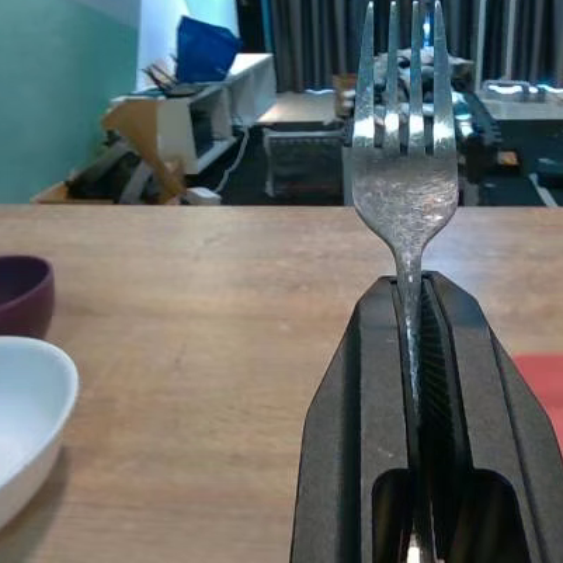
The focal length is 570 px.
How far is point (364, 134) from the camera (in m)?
0.138
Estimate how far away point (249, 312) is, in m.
0.459
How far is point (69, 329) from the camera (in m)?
0.440
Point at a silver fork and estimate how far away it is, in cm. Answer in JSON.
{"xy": [405, 180], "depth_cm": 12.6}
